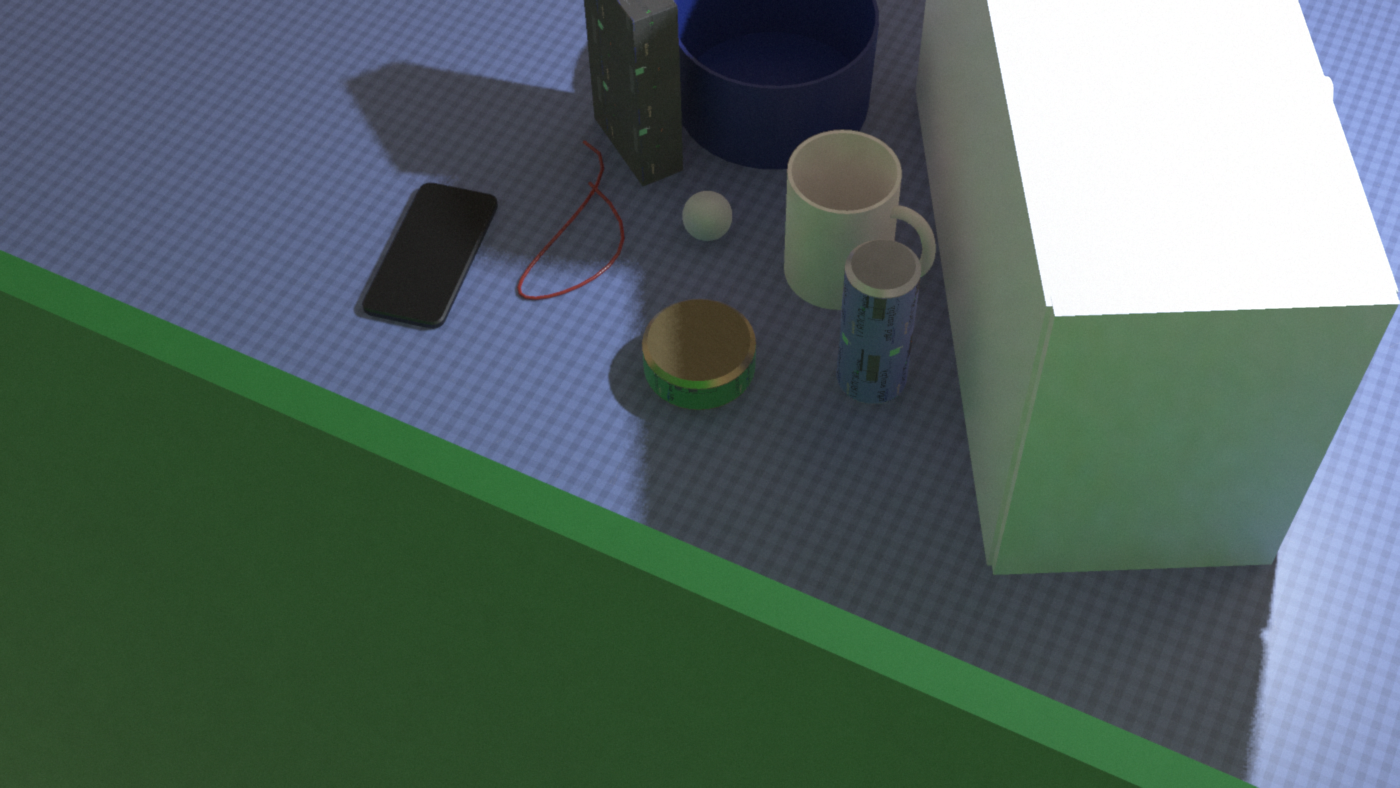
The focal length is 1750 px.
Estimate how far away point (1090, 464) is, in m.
1.11
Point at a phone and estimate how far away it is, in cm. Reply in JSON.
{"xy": [430, 255], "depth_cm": 139.3}
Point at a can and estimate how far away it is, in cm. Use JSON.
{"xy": [699, 354], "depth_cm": 129.7}
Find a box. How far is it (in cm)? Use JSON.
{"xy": [637, 82], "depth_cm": 134.8}
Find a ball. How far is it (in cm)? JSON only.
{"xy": [707, 215], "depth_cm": 137.8}
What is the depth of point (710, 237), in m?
1.39
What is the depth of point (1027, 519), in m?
1.17
